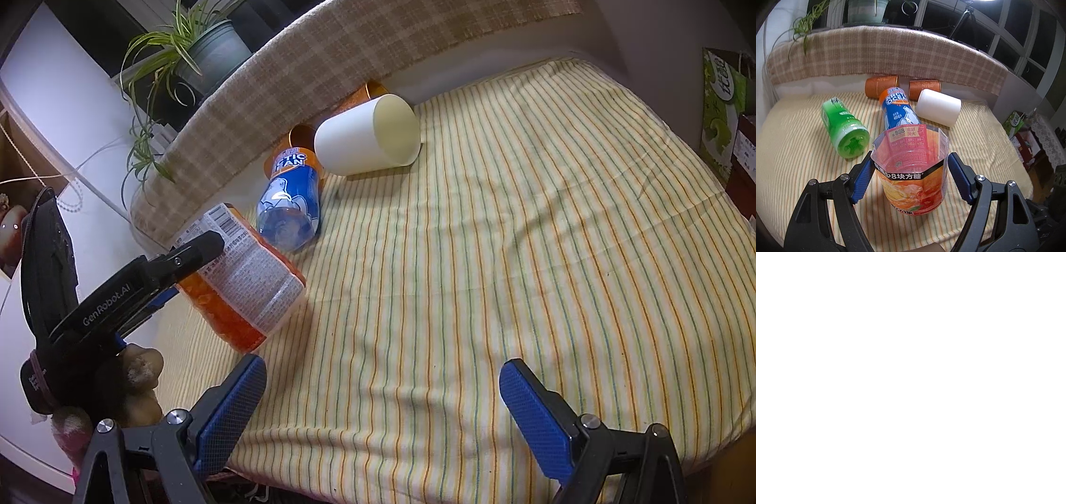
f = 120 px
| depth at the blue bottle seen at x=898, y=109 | 214 millimetres |
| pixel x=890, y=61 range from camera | 280 millimetres |
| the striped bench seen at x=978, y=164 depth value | 230 millimetres |
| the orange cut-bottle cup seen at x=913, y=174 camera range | 81 millimetres |
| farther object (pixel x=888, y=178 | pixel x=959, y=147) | Pixel x=959, y=147 |
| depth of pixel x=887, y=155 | 103 millimetres |
